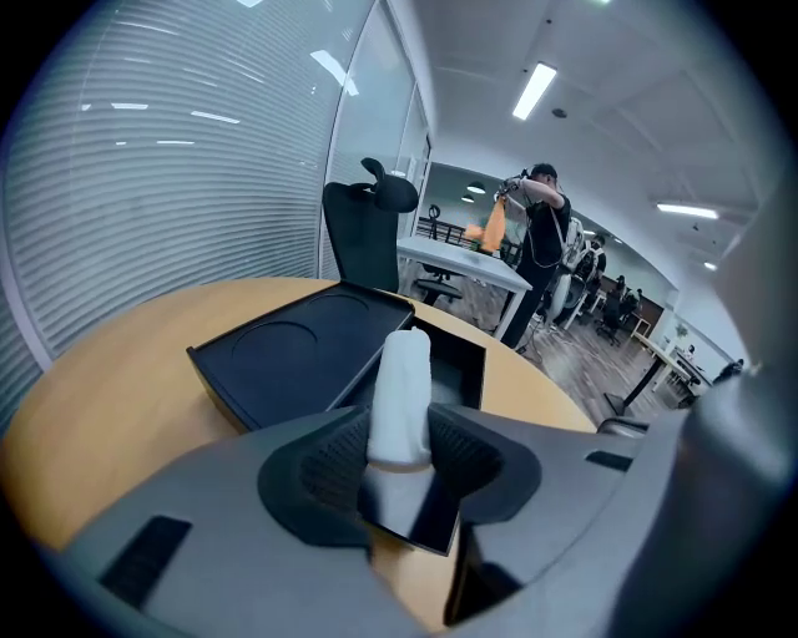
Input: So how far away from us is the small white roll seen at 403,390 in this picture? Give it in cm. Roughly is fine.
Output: In this image, the depth of the small white roll seen at 403,390 is roughly 10 centimetres.
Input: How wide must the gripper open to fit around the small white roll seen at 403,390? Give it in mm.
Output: Measured across, the small white roll seen at 403,390 comes to 32 millimetres.
